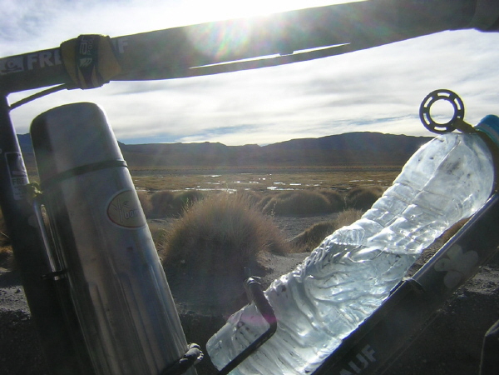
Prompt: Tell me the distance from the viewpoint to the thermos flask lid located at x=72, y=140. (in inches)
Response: around 22.2 inches

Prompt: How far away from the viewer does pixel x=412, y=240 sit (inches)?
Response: around 23.8 inches

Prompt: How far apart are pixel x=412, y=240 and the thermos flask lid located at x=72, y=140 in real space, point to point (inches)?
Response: around 13.1 inches

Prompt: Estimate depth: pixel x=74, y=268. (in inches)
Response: around 22.3 inches

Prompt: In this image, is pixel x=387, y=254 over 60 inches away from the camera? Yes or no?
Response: no

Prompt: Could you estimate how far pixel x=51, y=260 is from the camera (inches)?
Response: around 22.9 inches

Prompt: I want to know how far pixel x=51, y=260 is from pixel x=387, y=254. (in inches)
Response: around 12.4 inches

